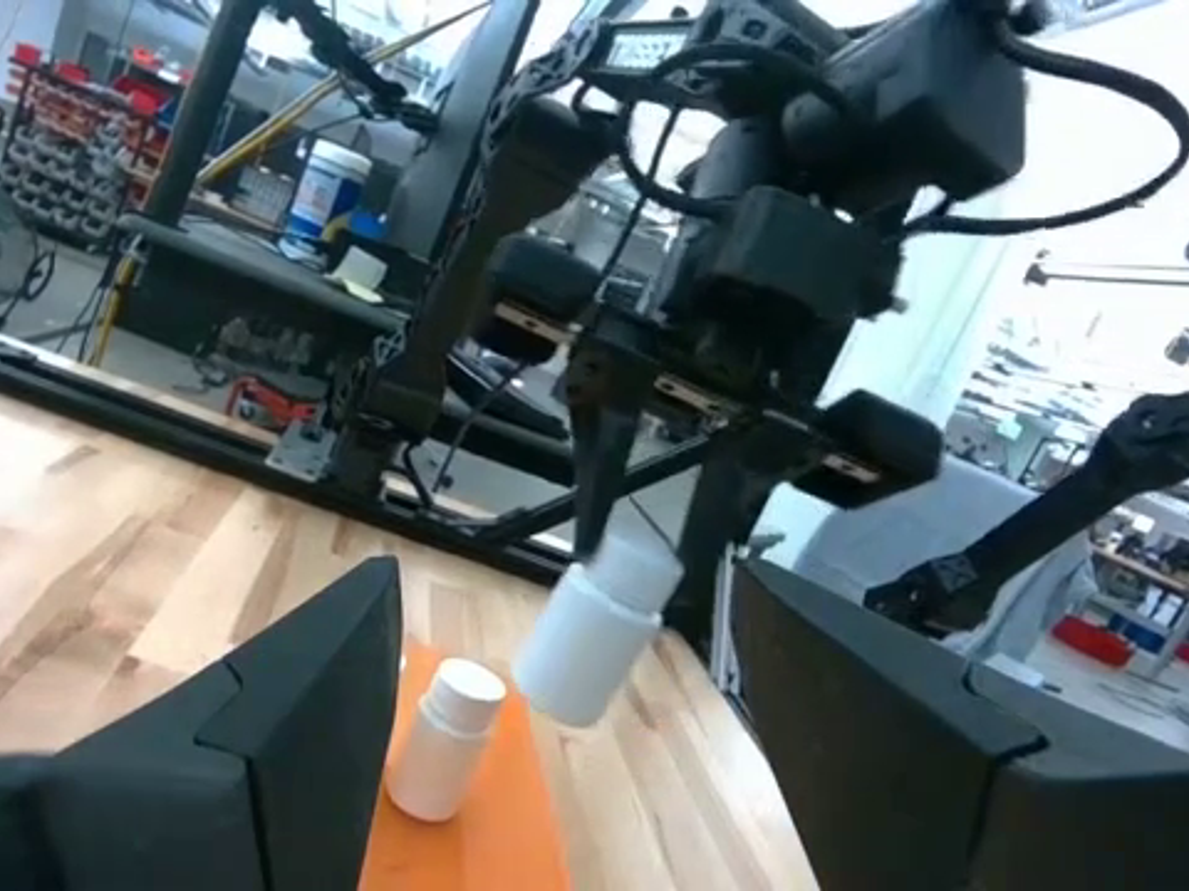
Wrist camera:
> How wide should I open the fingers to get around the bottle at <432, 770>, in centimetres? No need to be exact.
4 cm.
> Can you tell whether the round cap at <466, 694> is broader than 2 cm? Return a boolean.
True
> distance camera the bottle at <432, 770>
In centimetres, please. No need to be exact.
39 cm.
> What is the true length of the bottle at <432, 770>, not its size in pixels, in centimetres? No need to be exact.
8 cm.
